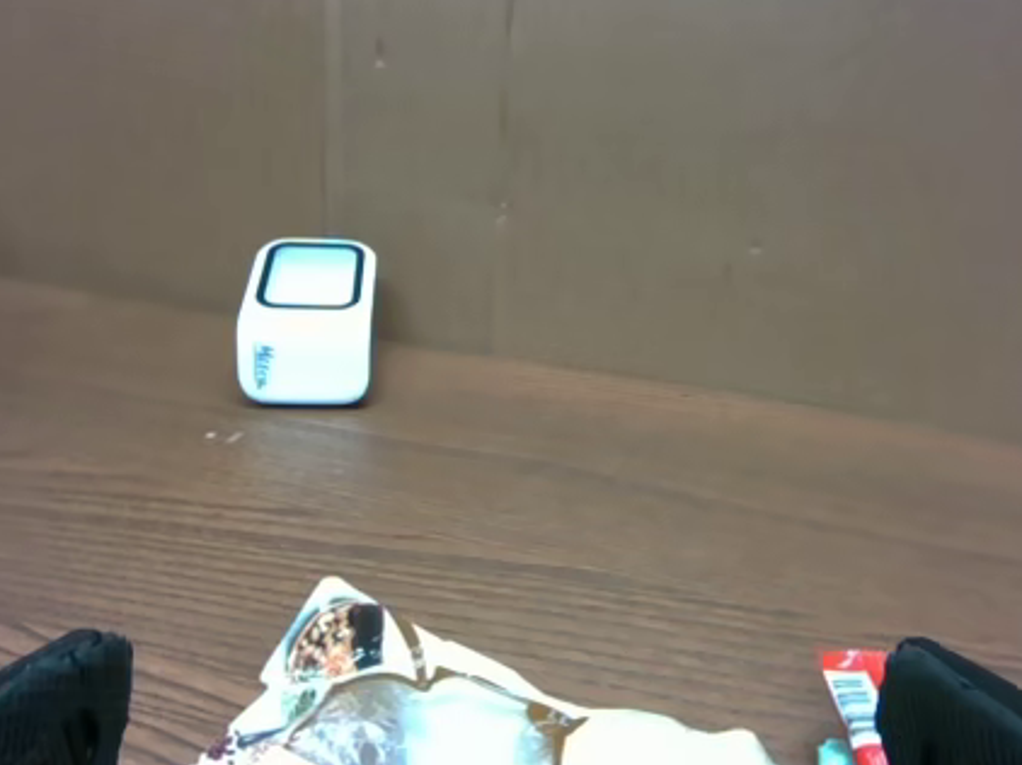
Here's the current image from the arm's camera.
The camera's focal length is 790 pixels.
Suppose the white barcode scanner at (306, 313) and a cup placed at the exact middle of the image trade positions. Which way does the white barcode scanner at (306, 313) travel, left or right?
Right.
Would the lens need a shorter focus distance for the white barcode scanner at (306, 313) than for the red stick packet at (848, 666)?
No.
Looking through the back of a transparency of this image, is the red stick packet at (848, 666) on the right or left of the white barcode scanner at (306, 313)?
Left.
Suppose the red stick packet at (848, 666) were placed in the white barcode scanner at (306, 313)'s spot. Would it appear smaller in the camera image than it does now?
Yes.
